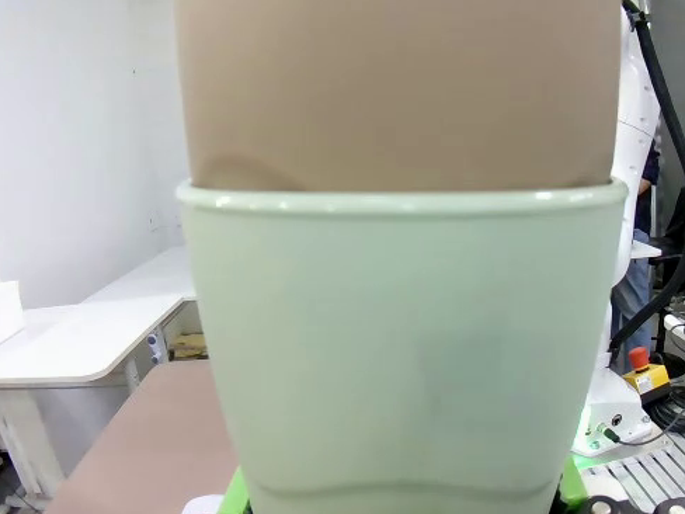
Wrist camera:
How far off is the spot at pixel column 221, row 90 from whoever took this picture, in millimeters? A rough figure will do.
66 millimeters

Is the spot at pixel column 66, row 153 more remote from the camera than the spot at pixel column 267, row 405? Answer yes or no.
Yes

Depth order question: does the spot at pixel column 72, row 180 come after the spot at pixel column 550, row 94 going away from the camera? Answer yes or no.
Yes

Compute the depth of the spot at pixel column 524, row 333 in camera coordinates. (Unit: millimeters) A rough figure will do.
66 millimeters

